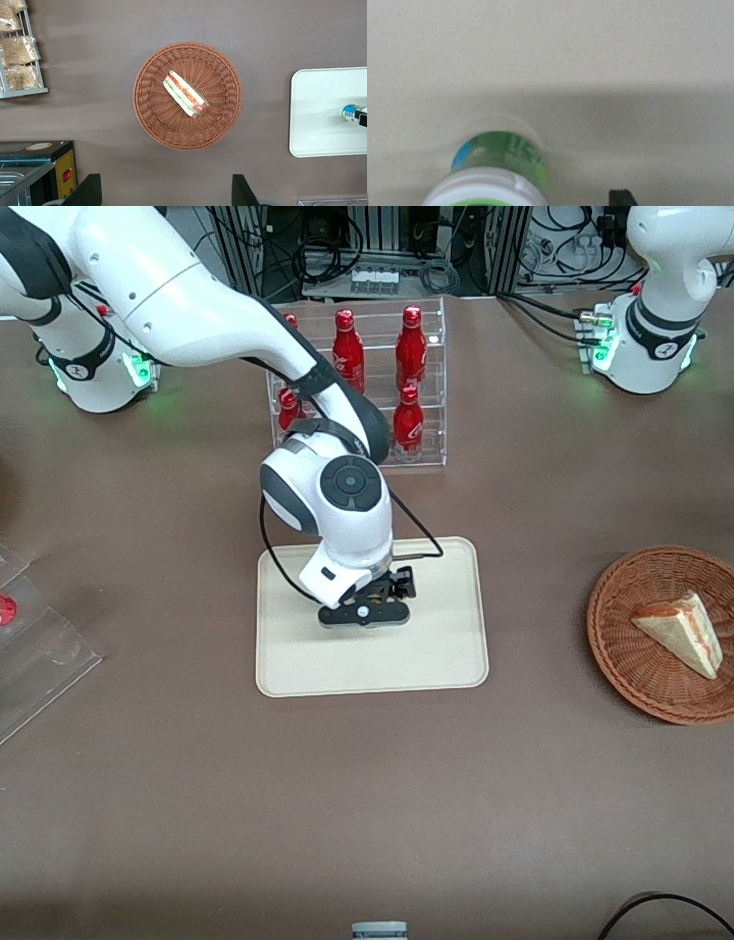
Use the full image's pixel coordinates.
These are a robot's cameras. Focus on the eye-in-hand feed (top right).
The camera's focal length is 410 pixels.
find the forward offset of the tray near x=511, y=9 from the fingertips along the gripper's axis 7.6 cm
